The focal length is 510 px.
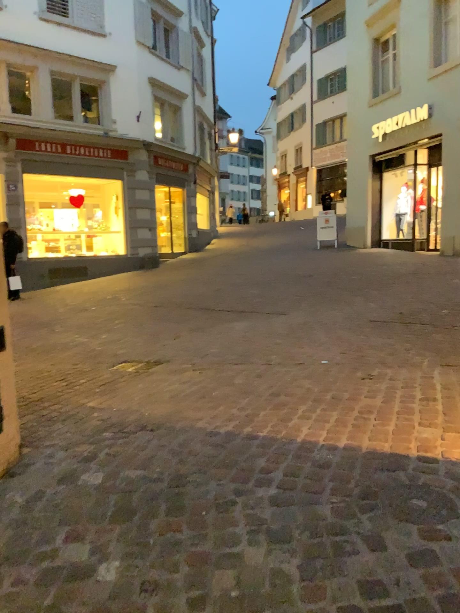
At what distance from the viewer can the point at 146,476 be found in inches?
95.4

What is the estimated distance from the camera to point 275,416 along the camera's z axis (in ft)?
10.1

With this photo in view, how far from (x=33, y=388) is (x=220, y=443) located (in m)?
2.07

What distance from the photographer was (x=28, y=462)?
8.73ft

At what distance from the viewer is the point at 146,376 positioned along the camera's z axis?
14.2ft

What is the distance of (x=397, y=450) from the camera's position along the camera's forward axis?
2.51 metres

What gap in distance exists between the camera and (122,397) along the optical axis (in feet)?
12.3

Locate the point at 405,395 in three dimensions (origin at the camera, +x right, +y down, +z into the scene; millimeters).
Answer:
(1143, 620, 3305)

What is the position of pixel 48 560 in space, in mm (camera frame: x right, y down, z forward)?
(-657, 946, 1846)

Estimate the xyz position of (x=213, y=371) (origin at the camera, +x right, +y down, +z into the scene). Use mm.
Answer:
(-134, 608, 4332)

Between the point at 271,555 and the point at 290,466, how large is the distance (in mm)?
640

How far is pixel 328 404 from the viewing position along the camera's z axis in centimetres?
324

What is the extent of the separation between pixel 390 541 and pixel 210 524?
0.68 meters

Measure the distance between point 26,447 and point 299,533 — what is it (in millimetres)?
1679

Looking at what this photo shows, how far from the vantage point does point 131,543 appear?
6.31 ft

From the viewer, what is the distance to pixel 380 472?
7.54ft

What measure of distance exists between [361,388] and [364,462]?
3.81 ft
